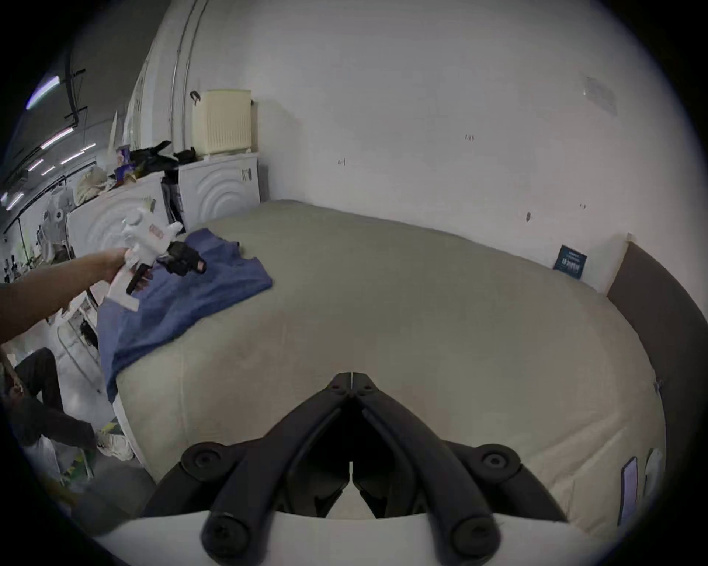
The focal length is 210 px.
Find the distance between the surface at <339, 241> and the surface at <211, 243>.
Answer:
~44.3 centimeters
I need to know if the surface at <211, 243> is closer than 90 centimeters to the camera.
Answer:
yes
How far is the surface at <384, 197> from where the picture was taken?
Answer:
~100.9 centimeters
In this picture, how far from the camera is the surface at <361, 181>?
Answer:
~102.5 centimeters
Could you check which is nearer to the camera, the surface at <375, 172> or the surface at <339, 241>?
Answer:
the surface at <339, 241>
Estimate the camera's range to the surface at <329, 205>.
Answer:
~118.8 centimeters
